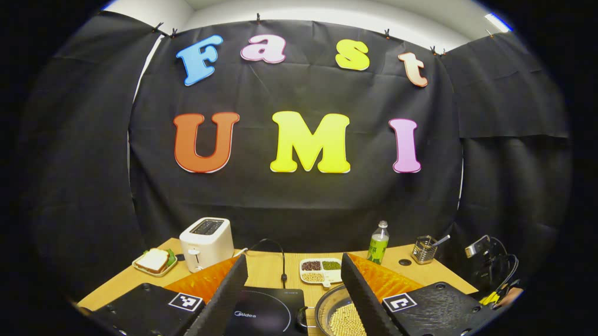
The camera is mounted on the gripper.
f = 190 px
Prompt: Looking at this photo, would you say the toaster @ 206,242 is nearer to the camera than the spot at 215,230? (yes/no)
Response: yes

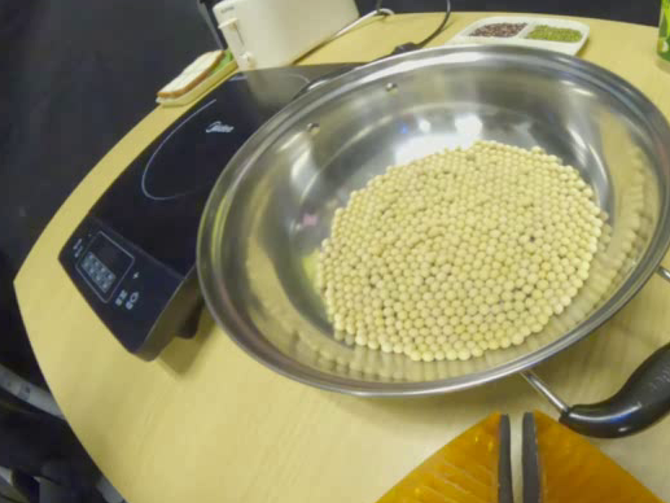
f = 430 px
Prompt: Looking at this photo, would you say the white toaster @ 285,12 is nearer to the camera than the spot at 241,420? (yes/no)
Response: no

